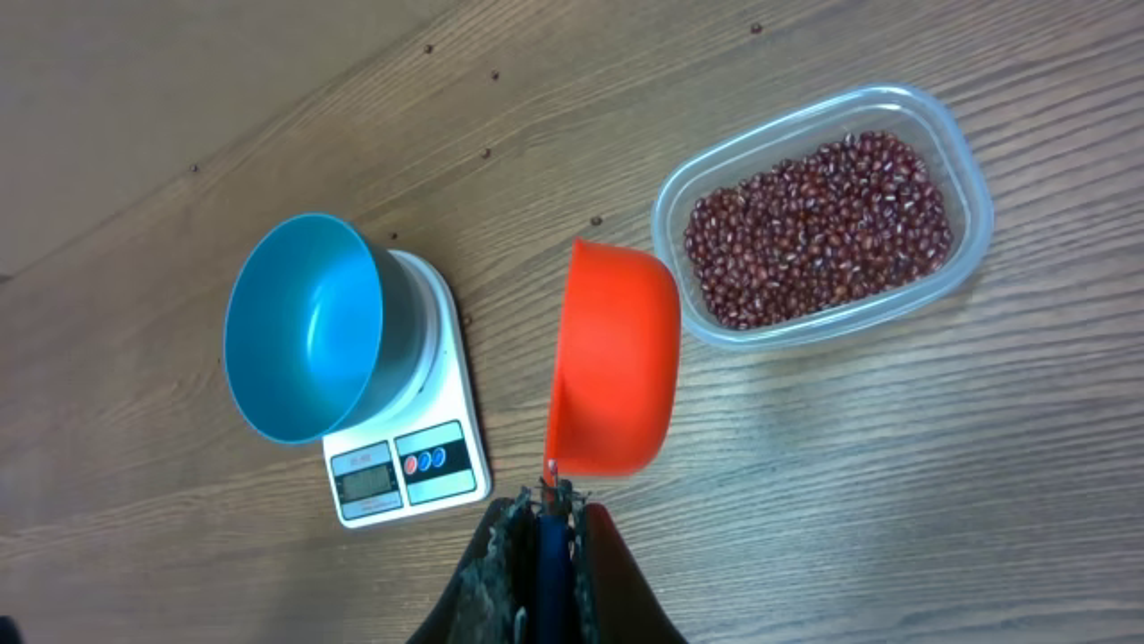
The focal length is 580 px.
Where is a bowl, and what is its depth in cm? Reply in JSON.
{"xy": [896, 108], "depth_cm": 29.5}
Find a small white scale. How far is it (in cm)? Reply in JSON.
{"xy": [406, 466], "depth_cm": 46.0}
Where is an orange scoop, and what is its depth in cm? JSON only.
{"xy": [614, 437], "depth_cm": 11.0}
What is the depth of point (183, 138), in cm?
63.9
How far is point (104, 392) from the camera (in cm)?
70.6
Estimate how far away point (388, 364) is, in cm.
39.3
